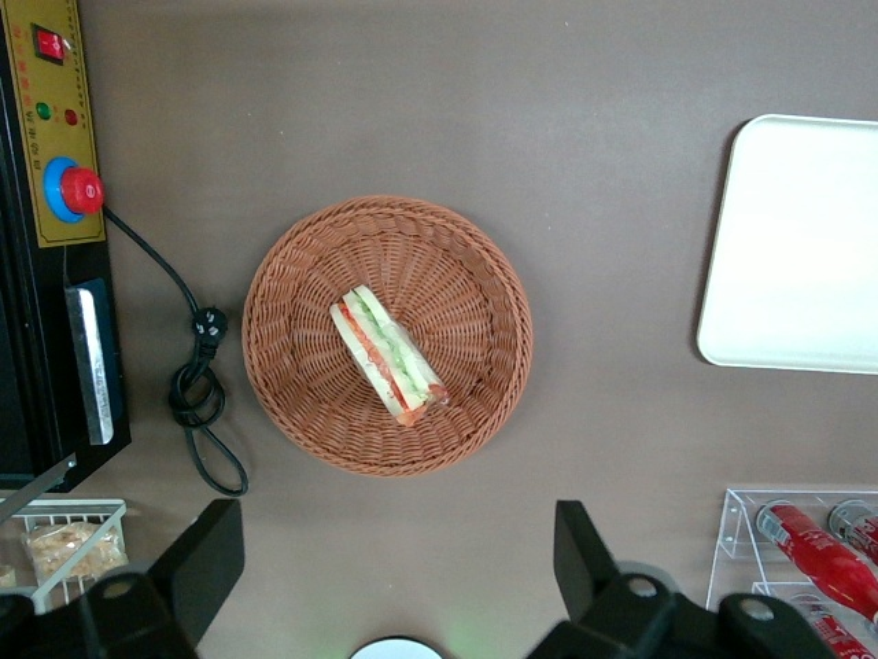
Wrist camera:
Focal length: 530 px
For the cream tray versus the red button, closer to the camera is the red button.
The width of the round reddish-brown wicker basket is 0.291 m.
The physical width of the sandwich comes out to 0.052 m.
